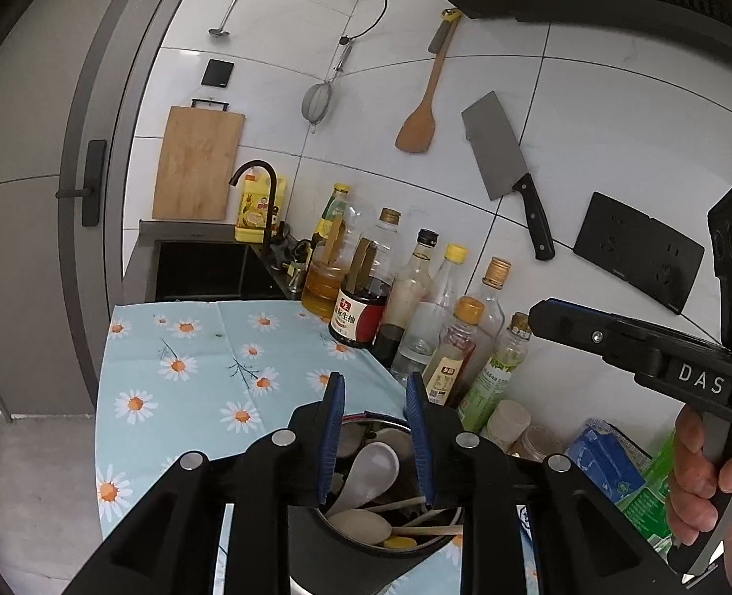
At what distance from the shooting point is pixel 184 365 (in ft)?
1.275

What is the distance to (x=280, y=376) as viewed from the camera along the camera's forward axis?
1.441 feet

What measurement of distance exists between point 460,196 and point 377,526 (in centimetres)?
48.0

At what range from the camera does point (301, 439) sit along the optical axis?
0.080 m

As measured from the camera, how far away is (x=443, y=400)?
40.2cm

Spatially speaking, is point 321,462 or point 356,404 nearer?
point 321,462

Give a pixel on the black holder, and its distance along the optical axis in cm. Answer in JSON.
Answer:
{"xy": [356, 553], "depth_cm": 10.7}

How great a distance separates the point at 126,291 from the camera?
49.9cm

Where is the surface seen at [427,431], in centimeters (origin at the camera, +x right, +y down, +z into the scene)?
(1.8, 4.0, 8.3)

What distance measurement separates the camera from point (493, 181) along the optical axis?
0.417 m

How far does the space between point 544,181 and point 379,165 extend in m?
0.389

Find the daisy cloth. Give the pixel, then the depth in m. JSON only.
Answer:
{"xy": [187, 371], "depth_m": 0.379}

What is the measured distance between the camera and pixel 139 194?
733mm

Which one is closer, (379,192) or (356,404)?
(356,404)

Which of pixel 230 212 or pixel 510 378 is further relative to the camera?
pixel 230 212

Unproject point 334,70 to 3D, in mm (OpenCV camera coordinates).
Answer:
(-112, -753, 808)

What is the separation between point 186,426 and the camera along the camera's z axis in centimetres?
29.9

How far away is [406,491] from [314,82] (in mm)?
1132

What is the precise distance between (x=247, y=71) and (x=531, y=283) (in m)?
0.995
